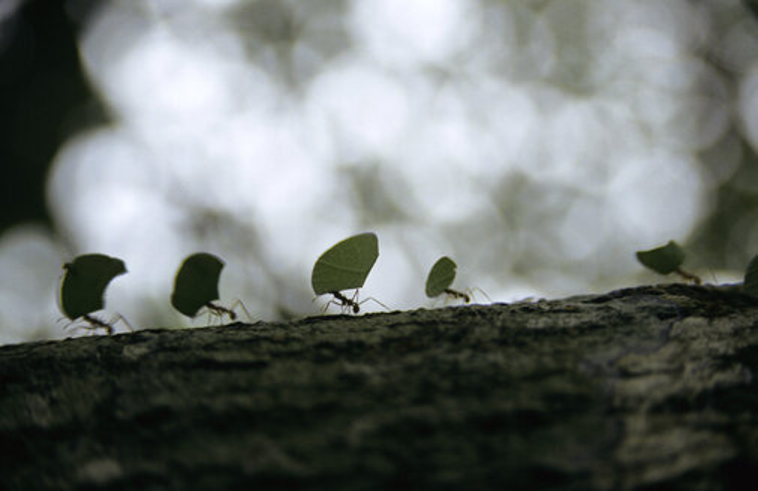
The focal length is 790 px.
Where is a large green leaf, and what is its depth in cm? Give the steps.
Pixel: (345, 264)
Edges: (313, 289), (376, 240)
Apparent size = √((376 − 313)² + (289 − 240)²) = 80 px
True size ≈ 1.7 cm
Depth = focal length × true size ÷ apparent size = 790 × 1.7 ÷ 80 = 16.8 cm
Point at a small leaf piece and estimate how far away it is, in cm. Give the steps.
Pixel: (87, 283)
Edges: (63, 312), (110, 256)
Apparent size = √((110 − 63)² + (312 − 256)²) = 73 px
True size ≈ 1.5 cm
Depth = focal length × true size ÷ apparent size = 790 × 1.5 ÷ 73 = 16.2 cm
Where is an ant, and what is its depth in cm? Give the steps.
Pixel: (99, 324)
Edges: (63, 327), (131, 325)
Apparent size = √((131 − 63)² + (327 − 325)²) = 68 px
True size ≈ 1.7 cm
Depth = focal length × true size ÷ apparent size = 790 × 1.7 ÷ 68 = 19.8 cm
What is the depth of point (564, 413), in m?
0.118
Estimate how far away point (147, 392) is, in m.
0.128
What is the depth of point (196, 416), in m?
0.122
